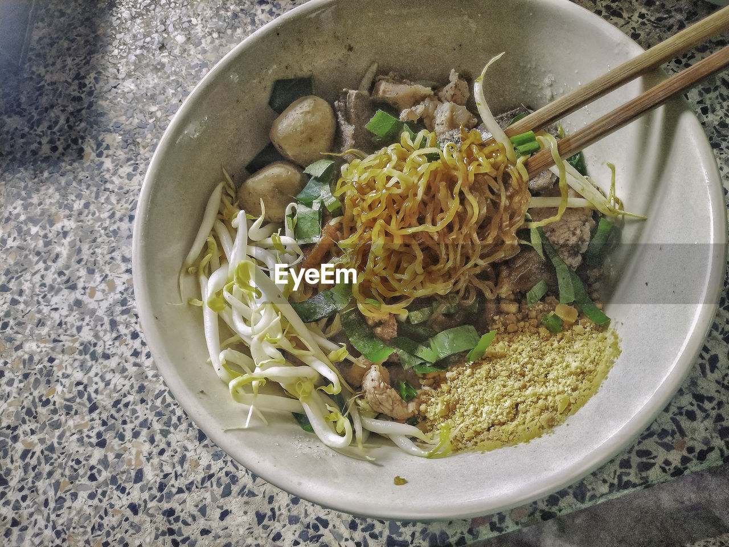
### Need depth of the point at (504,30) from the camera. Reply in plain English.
24.7 cm.

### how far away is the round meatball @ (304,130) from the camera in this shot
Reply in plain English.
I'd estimate 25.2 cm.

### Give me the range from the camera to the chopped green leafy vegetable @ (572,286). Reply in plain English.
I'd say 24.3 cm.

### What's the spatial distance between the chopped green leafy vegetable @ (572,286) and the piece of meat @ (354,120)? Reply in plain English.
Roughly 9.3 cm in a straight line.

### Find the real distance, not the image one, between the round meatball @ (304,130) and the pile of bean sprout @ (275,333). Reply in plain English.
Roughly 7.0 cm in a straight line.

